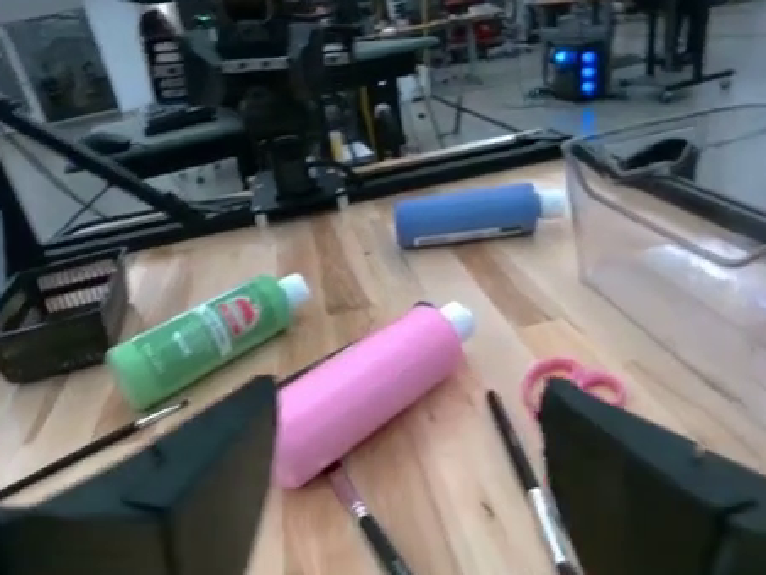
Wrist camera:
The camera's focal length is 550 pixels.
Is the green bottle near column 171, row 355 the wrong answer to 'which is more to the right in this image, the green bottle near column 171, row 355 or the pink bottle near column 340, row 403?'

yes

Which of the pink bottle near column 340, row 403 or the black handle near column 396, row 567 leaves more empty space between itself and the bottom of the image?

the pink bottle

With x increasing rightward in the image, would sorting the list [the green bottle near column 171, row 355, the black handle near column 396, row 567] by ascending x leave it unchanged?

yes

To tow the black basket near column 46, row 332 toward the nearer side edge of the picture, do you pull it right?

no

